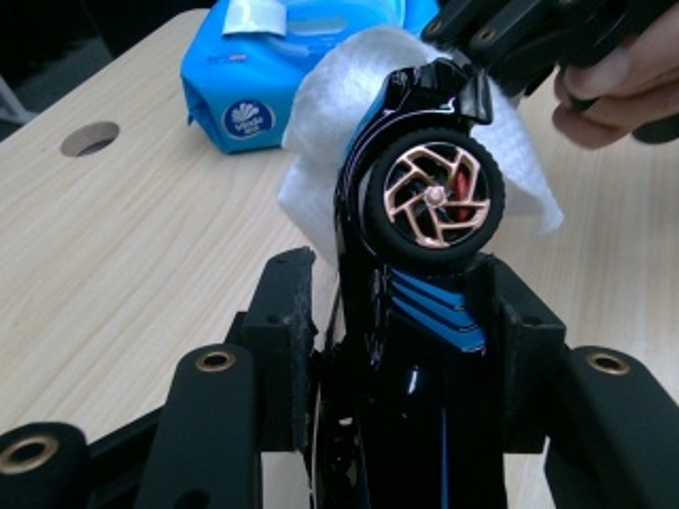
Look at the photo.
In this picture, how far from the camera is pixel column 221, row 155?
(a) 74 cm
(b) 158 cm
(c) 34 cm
c
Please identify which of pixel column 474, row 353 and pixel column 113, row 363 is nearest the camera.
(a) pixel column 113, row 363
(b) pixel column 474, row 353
b
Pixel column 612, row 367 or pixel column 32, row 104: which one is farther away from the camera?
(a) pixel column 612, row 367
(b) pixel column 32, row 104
b
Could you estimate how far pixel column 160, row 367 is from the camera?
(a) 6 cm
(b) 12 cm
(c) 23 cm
c
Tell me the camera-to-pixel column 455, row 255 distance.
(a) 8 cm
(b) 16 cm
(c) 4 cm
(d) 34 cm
a
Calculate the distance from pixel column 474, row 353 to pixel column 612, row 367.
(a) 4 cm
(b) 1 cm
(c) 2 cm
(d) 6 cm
c
